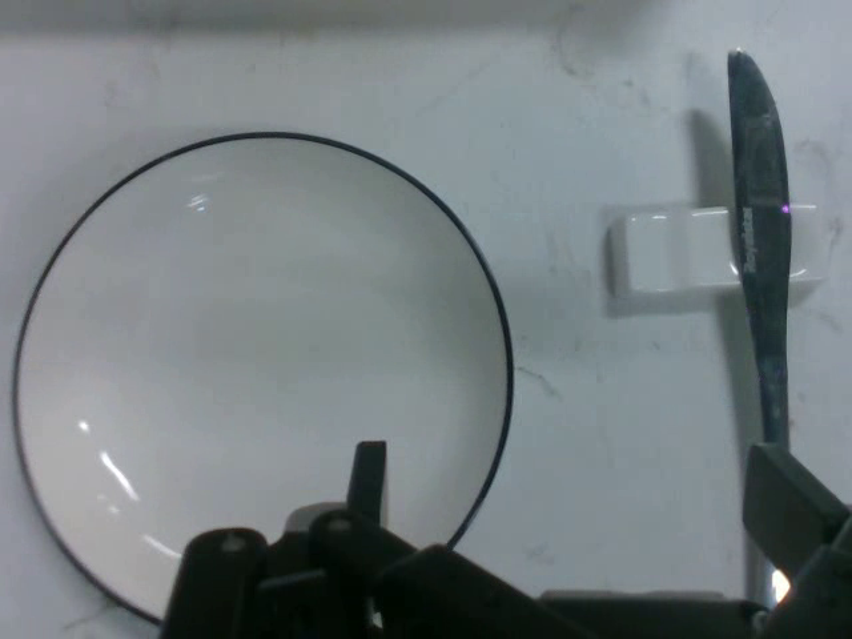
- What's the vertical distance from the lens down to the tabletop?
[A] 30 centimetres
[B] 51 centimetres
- A
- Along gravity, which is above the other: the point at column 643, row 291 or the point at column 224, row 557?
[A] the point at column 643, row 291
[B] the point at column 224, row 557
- B
